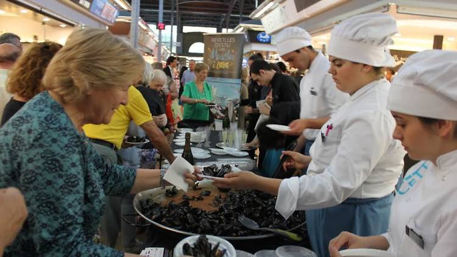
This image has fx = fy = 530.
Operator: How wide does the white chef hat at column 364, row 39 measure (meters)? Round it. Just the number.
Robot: 0.29
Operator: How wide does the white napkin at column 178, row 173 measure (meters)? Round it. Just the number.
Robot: 0.13
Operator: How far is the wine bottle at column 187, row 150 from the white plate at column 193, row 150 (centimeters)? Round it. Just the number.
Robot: 31
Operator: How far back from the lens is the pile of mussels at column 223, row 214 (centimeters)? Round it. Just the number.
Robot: 238
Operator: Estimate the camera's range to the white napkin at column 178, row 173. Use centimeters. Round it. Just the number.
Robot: 235
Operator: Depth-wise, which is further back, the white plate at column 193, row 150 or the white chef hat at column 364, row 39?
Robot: white plate
